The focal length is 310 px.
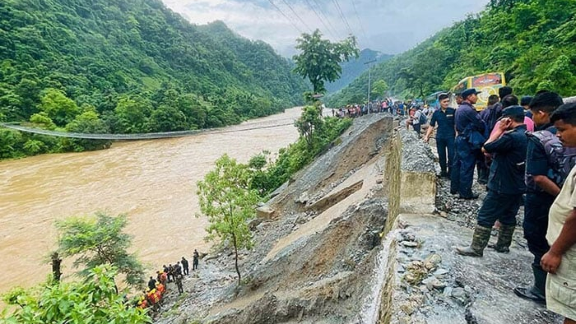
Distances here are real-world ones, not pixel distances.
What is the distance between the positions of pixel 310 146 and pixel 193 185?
999cm

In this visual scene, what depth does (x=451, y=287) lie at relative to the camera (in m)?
2.88

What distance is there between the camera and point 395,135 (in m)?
11.1

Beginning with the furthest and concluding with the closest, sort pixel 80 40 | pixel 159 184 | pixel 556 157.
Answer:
pixel 80 40 → pixel 159 184 → pixel 556 157

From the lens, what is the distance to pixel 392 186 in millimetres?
6938

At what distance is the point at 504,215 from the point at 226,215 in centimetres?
899

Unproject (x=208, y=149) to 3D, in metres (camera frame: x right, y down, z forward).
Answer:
(-9.65, -1.48, 37.56)

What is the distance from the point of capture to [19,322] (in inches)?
106

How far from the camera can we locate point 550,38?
1712 centimetres

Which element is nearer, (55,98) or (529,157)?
(529,157)

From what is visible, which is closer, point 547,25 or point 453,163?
point 453,163

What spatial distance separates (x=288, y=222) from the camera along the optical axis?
45.3 feet

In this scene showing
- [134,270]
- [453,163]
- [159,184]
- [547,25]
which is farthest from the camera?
[159,184]

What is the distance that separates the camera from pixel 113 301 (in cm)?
300

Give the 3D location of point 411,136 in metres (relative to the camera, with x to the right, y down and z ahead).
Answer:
(3.27, -0.69, 8.18)

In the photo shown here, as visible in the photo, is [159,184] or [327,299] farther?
[159,184]

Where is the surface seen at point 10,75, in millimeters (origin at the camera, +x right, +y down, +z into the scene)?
(-40177, -12494, 44750)

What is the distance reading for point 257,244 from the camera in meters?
13.4

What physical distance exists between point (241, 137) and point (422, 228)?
42293 millimetres

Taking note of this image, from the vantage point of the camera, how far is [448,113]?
5762 mm

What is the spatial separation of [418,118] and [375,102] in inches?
920

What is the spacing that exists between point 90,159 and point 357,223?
3643 centimetres

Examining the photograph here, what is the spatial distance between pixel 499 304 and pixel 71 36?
86206mm
